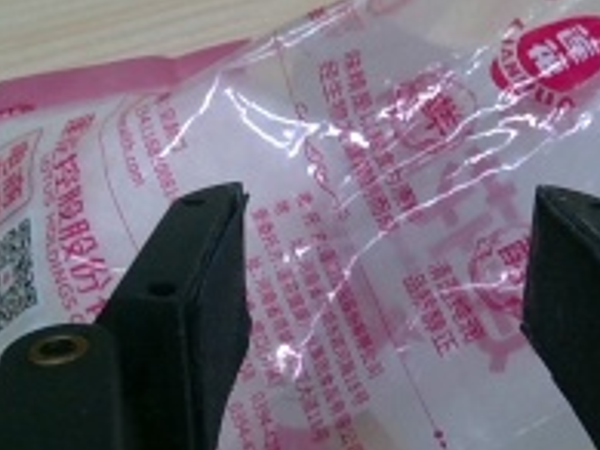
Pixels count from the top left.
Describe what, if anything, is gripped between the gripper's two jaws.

The gripper does not appear to be gripping anything between its jaws.

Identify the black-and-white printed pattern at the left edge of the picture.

a QR code

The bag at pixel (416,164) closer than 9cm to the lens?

No.

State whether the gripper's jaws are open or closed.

open

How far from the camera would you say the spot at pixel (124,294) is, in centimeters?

7.8cm.

